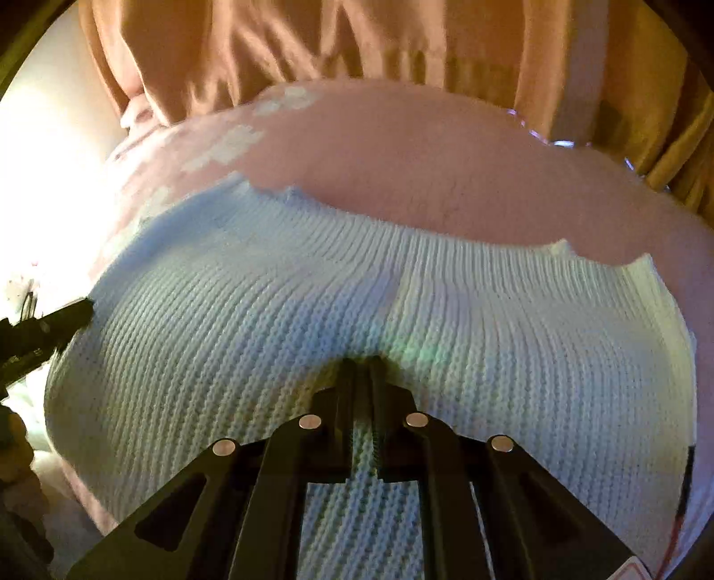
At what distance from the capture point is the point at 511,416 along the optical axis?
94 mm

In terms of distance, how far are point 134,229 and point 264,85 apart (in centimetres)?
34.0

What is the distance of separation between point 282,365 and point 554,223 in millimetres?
215

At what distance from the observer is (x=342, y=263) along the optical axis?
145mm

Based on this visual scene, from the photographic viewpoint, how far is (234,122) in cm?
31.6

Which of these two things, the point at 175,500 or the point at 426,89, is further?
the point at 426,89

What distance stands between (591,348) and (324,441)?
0.138 m

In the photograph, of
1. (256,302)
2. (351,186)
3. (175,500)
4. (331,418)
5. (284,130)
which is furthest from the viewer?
(284,130)

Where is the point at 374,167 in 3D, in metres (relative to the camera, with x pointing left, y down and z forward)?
(-0.013, -0.108, 0.206)

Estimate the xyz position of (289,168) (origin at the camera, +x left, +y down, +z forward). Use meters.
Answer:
(0.060, -0.115, 0.216)

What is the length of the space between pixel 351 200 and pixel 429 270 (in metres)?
0.079

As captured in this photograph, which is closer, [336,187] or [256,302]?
[256,302]

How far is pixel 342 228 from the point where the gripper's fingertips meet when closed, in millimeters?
89

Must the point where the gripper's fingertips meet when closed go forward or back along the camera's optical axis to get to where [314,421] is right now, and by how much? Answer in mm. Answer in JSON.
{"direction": "back", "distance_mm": 53}

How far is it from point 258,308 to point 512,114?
40.1 centimetres

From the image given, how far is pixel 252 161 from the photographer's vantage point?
0.234 metres

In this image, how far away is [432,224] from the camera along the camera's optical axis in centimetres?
16.7

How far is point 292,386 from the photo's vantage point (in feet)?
0.350

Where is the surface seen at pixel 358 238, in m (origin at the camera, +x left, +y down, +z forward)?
(0.000, -0.036, 0.159)

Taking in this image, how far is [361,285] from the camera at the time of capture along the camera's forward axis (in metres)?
0.135

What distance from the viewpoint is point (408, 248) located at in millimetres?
154

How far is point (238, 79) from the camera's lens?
1.031 ft

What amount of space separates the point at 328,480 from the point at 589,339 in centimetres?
14.2

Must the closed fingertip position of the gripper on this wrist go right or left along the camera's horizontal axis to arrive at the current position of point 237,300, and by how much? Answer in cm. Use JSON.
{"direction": "left", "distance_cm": 6.0}

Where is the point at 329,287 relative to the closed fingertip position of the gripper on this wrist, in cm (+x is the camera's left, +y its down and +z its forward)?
(1.5, -4.3, 0.4)

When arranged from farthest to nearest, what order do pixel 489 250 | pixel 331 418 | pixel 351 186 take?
1. pixel 351 186
2. pixel 489 250
3. pixel 331 418

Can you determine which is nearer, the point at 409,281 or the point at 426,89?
the point at 409,281
